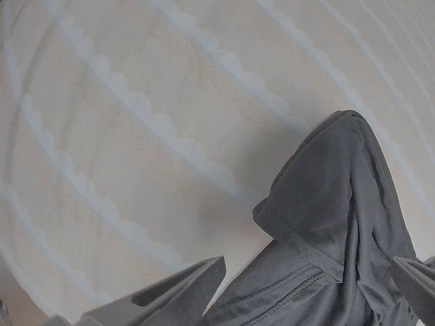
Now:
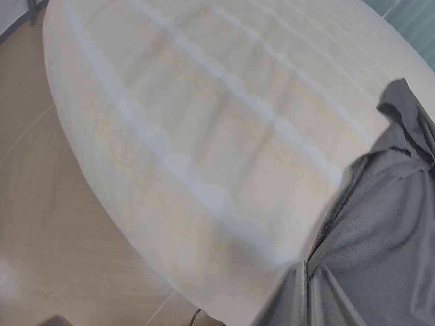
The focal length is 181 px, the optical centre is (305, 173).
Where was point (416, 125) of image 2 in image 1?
[334, 224]
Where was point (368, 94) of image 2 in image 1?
[239, 186]
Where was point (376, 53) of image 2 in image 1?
[337, 25]
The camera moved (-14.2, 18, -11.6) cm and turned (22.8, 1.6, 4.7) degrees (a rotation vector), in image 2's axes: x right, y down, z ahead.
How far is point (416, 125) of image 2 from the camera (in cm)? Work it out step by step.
In image 1: (334, 224)
Lens distortion: too large to triangulate
Depth by eye ~ 24.9 cm
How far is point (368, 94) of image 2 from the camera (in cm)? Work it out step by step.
In image 1: (239, 186)
Lens distortion: too large to triangulate
Depth by eye ~ 23.7 cm
